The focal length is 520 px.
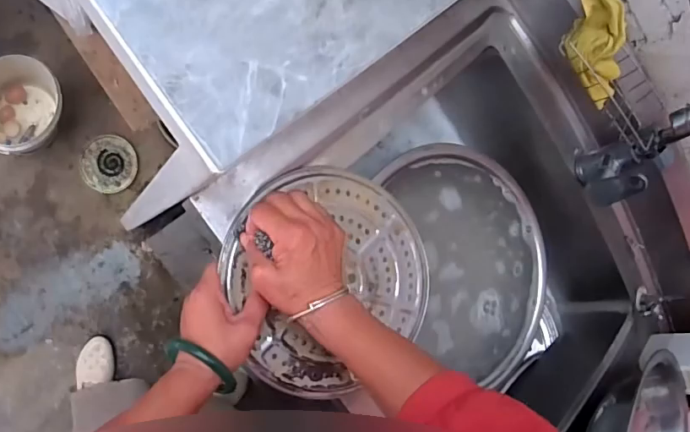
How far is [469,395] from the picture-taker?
1.210ft

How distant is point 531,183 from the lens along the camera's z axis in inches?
35.78

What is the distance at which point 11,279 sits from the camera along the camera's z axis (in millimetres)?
1038

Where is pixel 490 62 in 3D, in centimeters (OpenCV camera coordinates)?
(23.5, -22.8, 76.2)

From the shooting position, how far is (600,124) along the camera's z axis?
30.24 inches

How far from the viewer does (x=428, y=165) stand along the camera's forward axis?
74.4 centimetres

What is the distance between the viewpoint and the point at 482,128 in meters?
0.871

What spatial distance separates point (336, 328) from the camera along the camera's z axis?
428 millimetres

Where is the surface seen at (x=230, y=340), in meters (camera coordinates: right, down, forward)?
(-0.097, 0.112, 0.443)

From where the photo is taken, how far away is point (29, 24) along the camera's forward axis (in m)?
1.075

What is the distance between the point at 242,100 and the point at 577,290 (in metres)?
0.845

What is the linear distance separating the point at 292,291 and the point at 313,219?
0.217 feet

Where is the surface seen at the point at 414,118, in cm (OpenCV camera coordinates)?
(11.5, -15.3, 82.3)

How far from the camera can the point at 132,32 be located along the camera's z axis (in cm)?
32.7
